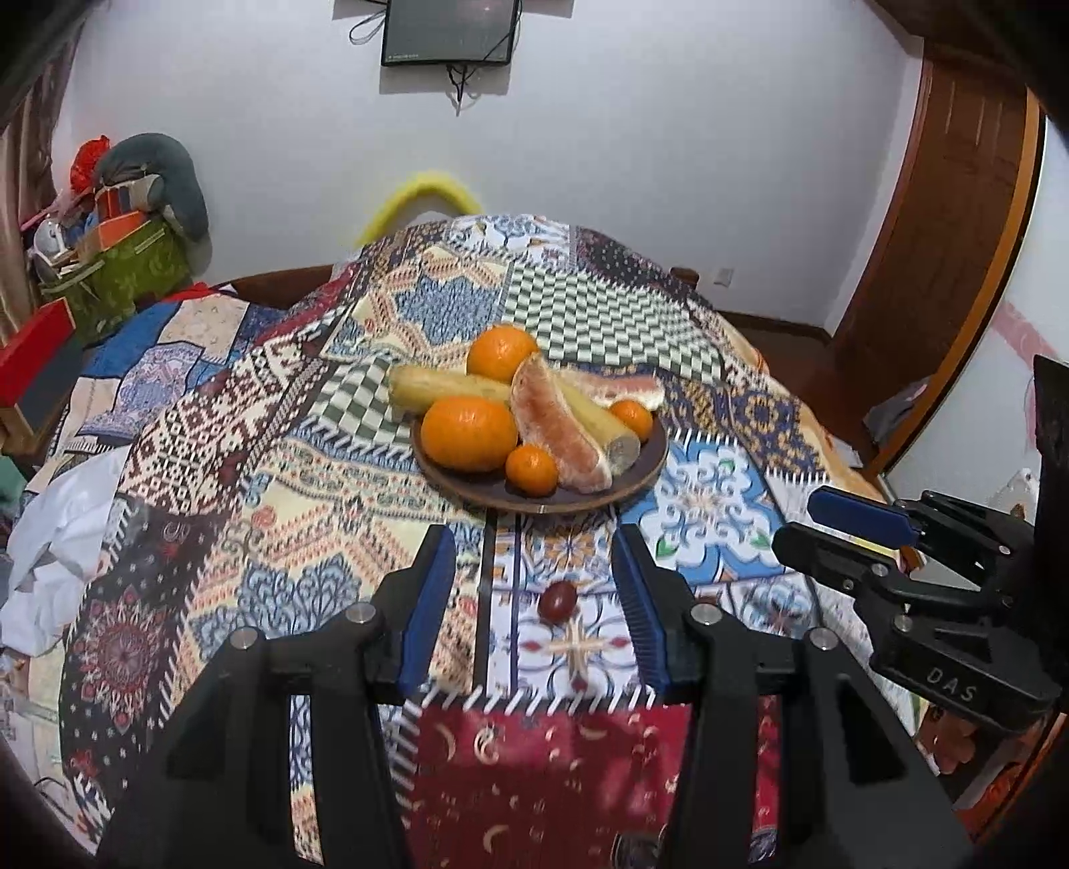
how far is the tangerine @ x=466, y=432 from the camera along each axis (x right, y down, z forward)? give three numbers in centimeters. [-4.2, 0.1, 24.5]
